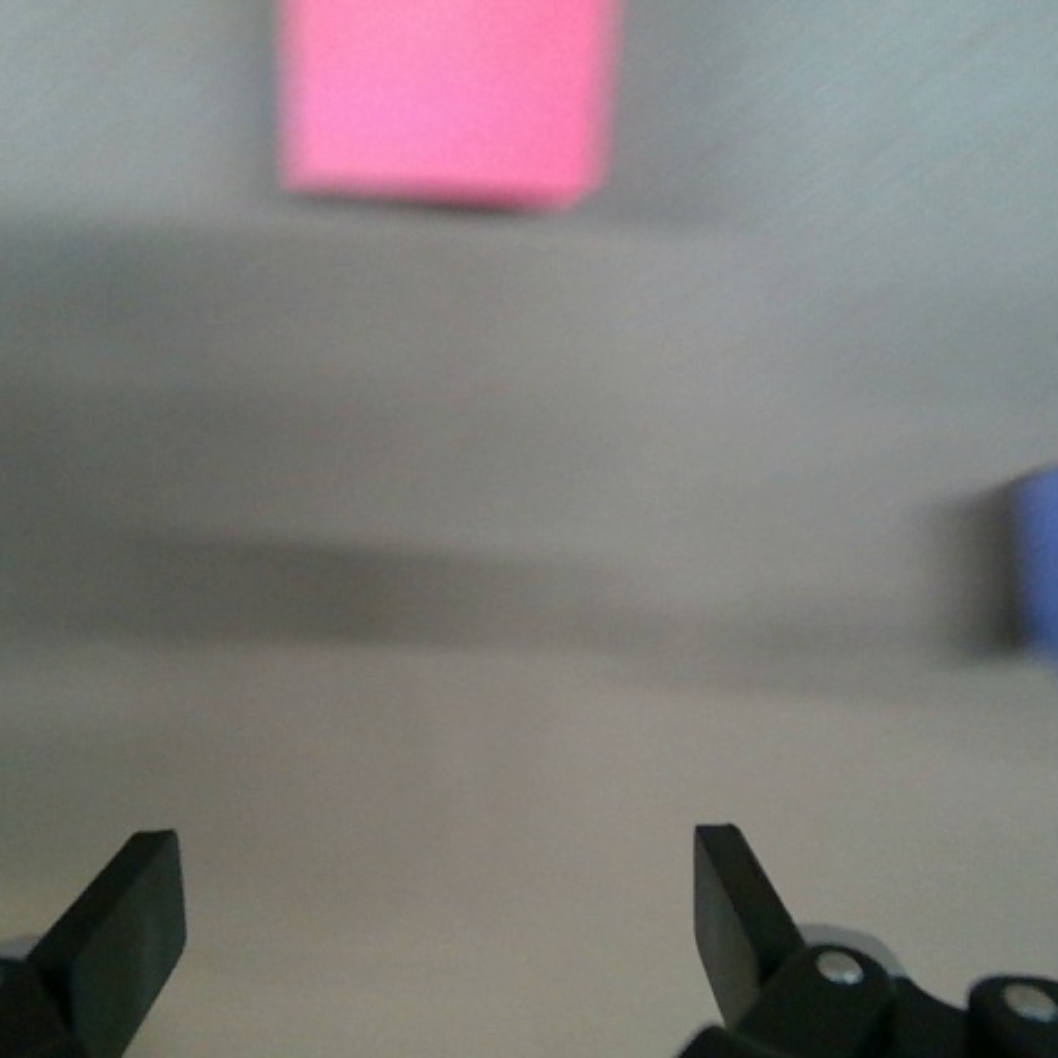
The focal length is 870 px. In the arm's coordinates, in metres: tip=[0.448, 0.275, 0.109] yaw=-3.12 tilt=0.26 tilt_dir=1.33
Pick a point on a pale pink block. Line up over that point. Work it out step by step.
Pale pink block: at (431, 88)
Where the gripper would land: (484, 583)
Offset right in the picture ≈ -0.004 m
Offset up in the picture ≈ 0.133 m
Picture right, in the arm's axes = (cos(yaw), sin(yaw)) = (cos(-3.12), sin(-3.12)) = (-1.000, -0.022)
Picture up, in the arm's axes = (-sin(yaw), cos(yaw)) = (0.022, -1.000)
Move = offset right · picture right + offset up · picture up = -0.004 · (-1.000, -0.022) + 0.133 · (0.022, -1.000) = (0.007, -0.133) m
Goal = tip + move = (0.448, 0.275) + (0.007, -0.133) = (0.455, 0.142) m
Length of the move = √(0.007² + (-0.133)²) = 0.133 m
Lined up before moving (within 0.02 m)? 0.133 ≥ 0.02, so no
